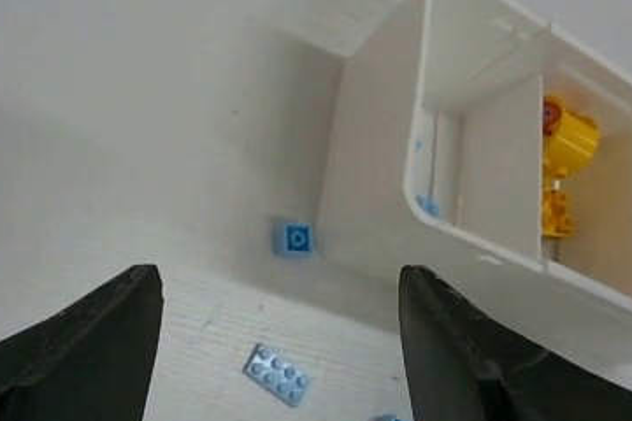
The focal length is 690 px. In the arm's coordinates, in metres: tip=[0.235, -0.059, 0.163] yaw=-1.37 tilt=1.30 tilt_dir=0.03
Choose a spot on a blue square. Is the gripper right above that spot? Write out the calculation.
Blue square: at (297, 239)
Spot straight below the gripper: (97, 366)
Offset right in the image ~ 0.090 m
Offset up in the image ~ 0.066 m
Image right, in the arm's axes = (cos(yaw), sin(yaw)) = (cos(-1.37), sin(-1.37)) = (0.199, -0.980)
Image up, in the arm's axes = (-sin(yaw), cos(yaw)) = (0.980, 0.199)
Move = offset right * image right + offset up * image up = 0.090 * (0.199, -0.980) + 0.066 * (0.980, 0.199) = (0.083, -0.075) m
New position = tip + move = (0.235, -0.059) + (0.083, -0.075) = (0.318, -0.134) m
Length of the move = sqrt(0.083**2 + (-0.075)**2) = 0.112 m
Lined up (within 0.02 m)? 0.112 >= 0.02, so no
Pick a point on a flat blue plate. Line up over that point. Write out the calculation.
Flat blue plate: at (276, 378)
Spot straight below the gripper: (97, 366)
Offset right in the image ~ 0.082 m
Offset up in the image ~ -0.001 m
Image right, in the arm's axes = (cos(yaw), sin(yaw)) = (cos(-1.37), sin(-1.37)) = (0.199, -0.980)
Image up, in the arm's axes = (-sin(yaw), cos(yaw)) = (0.980, 0.199)
Move = offset right * image right + offset up * image up = 0.082 * (0.199, -0.980) + (-0.001) * (0.980, 0.199) = (0.015, -0.081) m
New position = tip + move = (0.235, -0.059) + (0.015, -0.081) = (0.250, -0.140) m
Length of the move = sqrt(0.015**2 + (-0.081)**2) = 0.082 m
Already lined up (within 0.02 m)? 0.082 >= 0.02, so no
